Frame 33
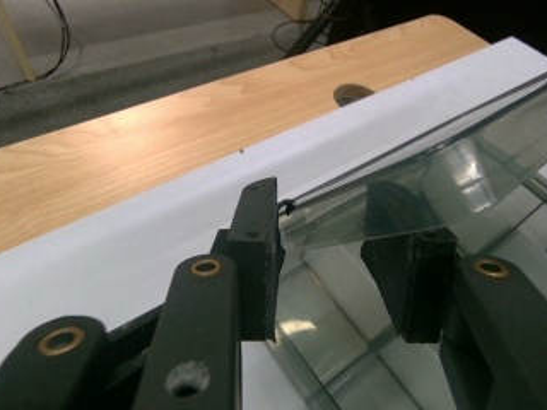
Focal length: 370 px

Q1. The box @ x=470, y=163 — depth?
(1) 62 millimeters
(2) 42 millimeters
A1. (1)

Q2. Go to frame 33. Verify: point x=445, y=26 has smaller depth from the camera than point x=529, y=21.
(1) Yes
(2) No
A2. (1)

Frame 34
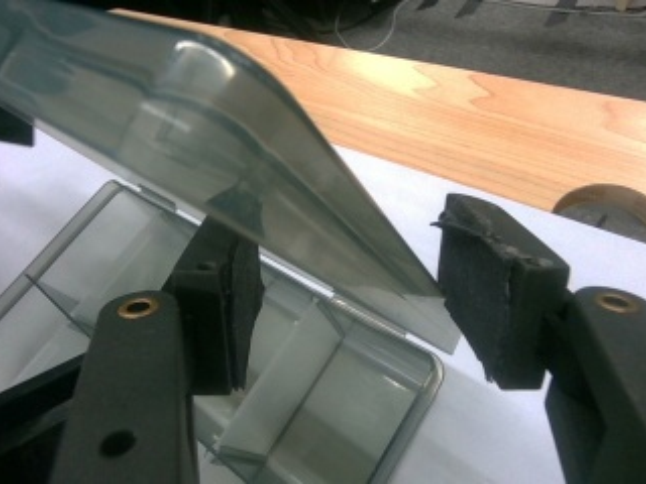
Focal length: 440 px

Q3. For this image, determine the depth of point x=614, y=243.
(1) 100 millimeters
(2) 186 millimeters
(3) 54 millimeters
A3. (2)

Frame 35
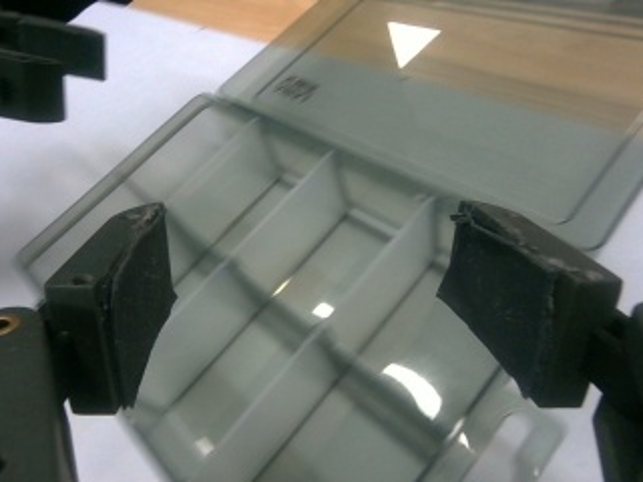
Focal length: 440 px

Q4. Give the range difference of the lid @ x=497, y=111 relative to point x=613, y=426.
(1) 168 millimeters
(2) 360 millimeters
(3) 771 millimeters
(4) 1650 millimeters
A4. (1)

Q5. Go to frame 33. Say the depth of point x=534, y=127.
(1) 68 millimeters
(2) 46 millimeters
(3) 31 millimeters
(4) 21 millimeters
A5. (1)

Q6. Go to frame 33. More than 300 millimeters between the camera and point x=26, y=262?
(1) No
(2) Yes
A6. (1)

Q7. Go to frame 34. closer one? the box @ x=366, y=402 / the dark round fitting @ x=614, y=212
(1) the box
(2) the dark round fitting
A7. (1)

